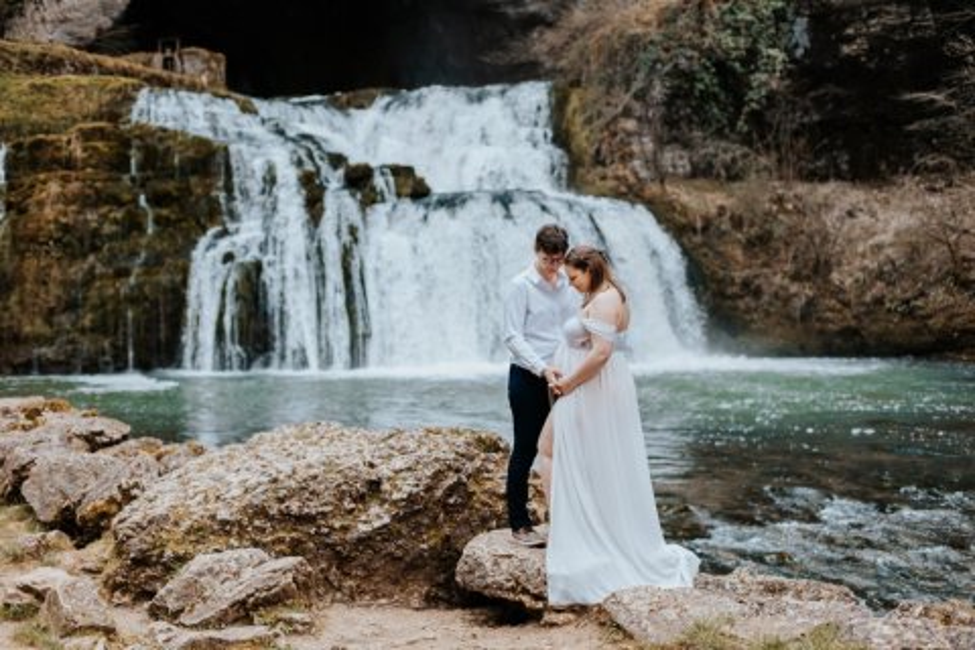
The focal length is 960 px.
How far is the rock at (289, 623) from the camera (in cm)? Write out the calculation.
Edges: (255, 620), (315, 622)
True size ≈ 28.8 cm
Size in the image = √((315 - 255)² + (622 - 620)²) = 60 px
Distance from the camera = focal length × true size / size in the image = 960 × 28.8 / 60 = 460.8 cm
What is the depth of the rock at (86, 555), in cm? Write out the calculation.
Edges: (57, 565), (113, 544)
True size ≈ 35.3 cm
Size in the image = √((113 - 57)² + (565 - 544)²) = 60 px
Distance from the camera = focal length × true size / size in the image = 960 × 35.3 / 60 = 564.8 cm
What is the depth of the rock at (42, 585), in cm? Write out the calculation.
Edges: (14, 580), (67, 580)
True size ≈ 26.4 cm
Size in the image = 67 - 14 = 53 px
Distance from the camera = focal length × true size / size in the image = 960 × 26.4 / 53 = 478.2 cm
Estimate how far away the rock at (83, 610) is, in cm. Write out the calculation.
Edges: (41, 615), (112, 615)
True size ≈ 32.8 cm
Size in the image = 112 - 41 = 71 px
Distance from the camera = focal length × true size / size in the image = 960 × 32.8 / 71 = 443.5 cm
